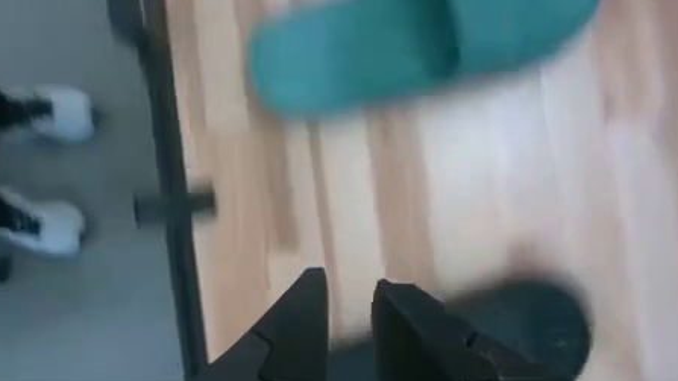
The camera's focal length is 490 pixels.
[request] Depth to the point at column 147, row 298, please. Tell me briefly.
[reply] The distance between the lens and the point at column 147, row 298 is 121.3 cm.
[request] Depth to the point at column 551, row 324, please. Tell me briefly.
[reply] The distance between the lens and the point at column 551, row 324 is 34.3 cm.
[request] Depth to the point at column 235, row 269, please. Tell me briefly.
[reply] The distance between the lens and the point at column 235, row 269 is 36.9 cm.
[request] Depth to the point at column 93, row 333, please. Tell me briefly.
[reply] The distance between the lens and the point at column 93, row 333 is 120.4 cm.
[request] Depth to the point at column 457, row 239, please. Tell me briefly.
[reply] The distance between the lens and the point at column 457, row 239 is 37.3 cm.
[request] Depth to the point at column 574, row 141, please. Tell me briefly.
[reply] The distance between the lens and the point at column 574, row 141 is 37.8 cm.
